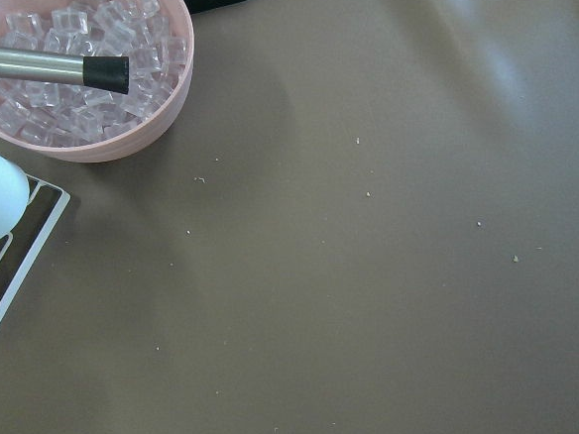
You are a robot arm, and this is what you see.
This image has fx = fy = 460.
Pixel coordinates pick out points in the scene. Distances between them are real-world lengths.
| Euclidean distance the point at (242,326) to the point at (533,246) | 29.4cm |
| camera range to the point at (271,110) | 48.2cm |
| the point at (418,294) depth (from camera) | 43.2cm |
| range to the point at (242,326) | 41.8cm |
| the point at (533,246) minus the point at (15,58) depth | 7.8cm |
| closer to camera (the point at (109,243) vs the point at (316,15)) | The point at (109,243) |
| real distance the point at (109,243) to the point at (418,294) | 29.5cm |
